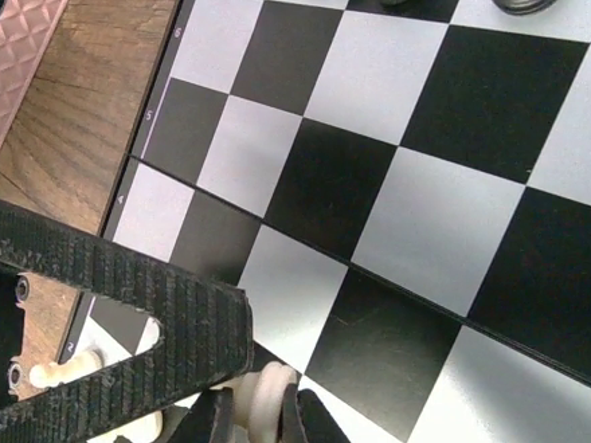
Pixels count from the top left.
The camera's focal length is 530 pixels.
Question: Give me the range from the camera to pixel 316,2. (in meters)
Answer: 0.155 meters

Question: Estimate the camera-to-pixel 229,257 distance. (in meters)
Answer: 0.161 meters

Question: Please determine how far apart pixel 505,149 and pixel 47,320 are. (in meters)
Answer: 0.214 meters

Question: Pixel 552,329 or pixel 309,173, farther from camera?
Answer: Pixel 309,173

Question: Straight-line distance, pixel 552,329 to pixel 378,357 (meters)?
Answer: 0.039 meters

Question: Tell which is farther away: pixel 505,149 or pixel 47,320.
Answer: Pixel 47,320

